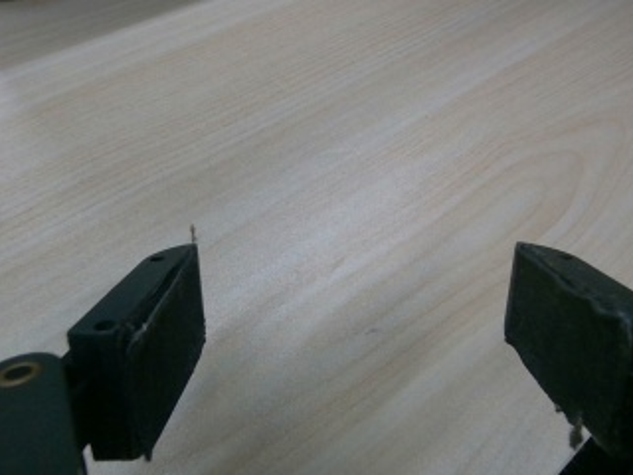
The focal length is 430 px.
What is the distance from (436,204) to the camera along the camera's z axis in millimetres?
148

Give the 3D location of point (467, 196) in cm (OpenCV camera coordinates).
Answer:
(5.3, -1.4, 15.1)

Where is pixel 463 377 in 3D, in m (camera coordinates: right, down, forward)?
(0.042, 0.040, 0.123)

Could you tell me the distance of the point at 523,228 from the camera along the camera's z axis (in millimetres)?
147

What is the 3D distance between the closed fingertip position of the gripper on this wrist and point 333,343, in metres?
0.026

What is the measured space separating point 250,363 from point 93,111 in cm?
10.4

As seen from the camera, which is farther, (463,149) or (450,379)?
(463,149)

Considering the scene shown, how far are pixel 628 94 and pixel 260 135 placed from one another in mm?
161

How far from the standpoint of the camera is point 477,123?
6.57 inches

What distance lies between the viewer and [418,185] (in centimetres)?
15.1

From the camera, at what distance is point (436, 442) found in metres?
0.114

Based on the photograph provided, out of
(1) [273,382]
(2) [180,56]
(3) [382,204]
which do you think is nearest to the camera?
(1) [273,382]

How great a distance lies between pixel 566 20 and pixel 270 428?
22.1 cm

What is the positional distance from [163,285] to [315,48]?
0.438 ft

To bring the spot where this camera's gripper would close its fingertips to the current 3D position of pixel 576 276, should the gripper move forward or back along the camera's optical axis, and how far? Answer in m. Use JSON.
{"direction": "back", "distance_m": 0.037}

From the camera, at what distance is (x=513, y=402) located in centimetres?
12.1

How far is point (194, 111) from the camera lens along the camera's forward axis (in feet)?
0.510

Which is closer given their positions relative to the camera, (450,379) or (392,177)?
(450,379)

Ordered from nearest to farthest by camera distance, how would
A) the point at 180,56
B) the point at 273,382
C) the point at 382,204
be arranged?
the point at 273,382, the point at 382,204, the point at 180,56

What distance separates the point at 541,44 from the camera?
0.192 m

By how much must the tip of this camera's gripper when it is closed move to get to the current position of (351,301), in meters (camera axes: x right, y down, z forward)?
(-0.001, 0.012, 0.016)

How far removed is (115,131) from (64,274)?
5.3 cm

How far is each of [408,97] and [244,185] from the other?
7.6 centimetres

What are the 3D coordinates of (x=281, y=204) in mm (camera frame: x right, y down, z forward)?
(-11, -11, 142)

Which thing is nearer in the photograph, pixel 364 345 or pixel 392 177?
pixel 364 345

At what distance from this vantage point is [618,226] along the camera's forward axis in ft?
0.497

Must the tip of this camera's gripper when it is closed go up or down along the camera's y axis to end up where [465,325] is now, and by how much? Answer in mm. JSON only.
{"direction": "down", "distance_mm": 19}
